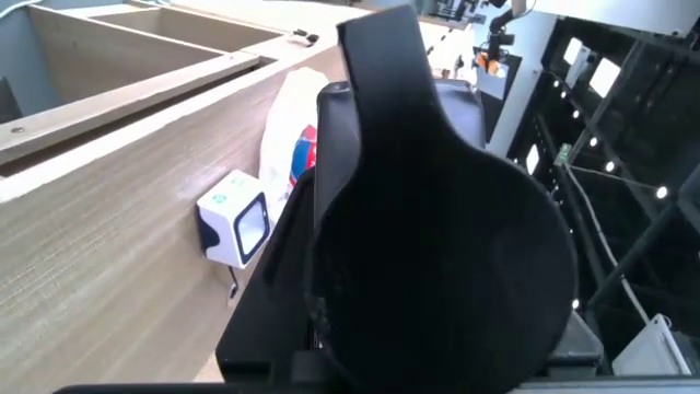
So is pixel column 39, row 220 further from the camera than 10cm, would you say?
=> yes
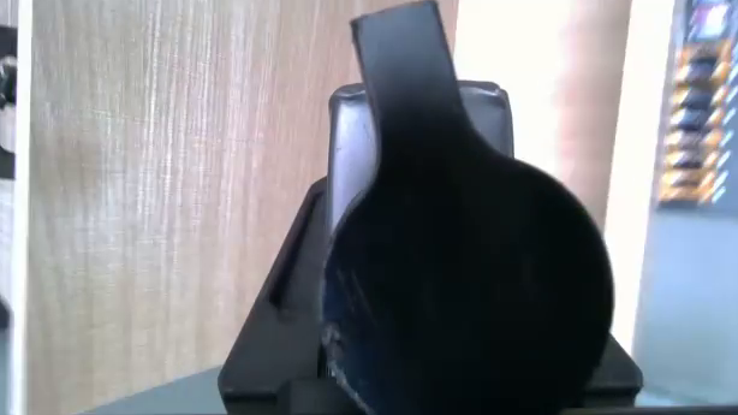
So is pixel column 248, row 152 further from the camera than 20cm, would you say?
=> yes
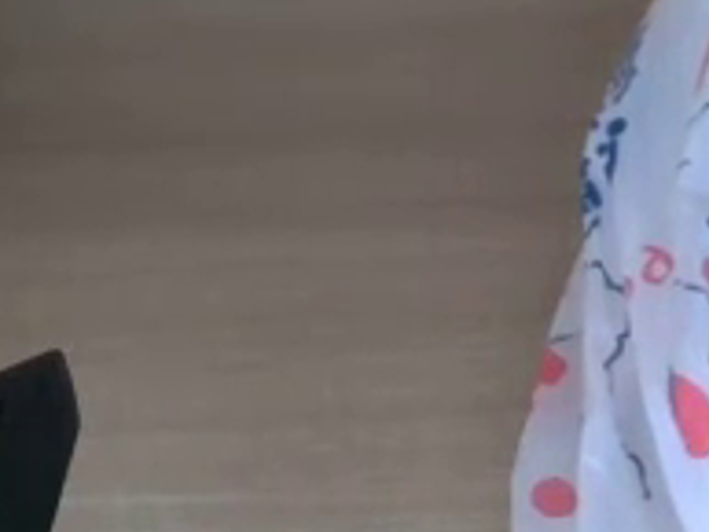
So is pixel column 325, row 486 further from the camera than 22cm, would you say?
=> yes
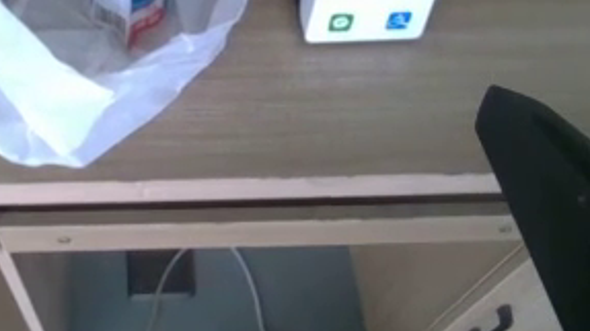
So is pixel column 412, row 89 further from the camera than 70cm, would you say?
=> no
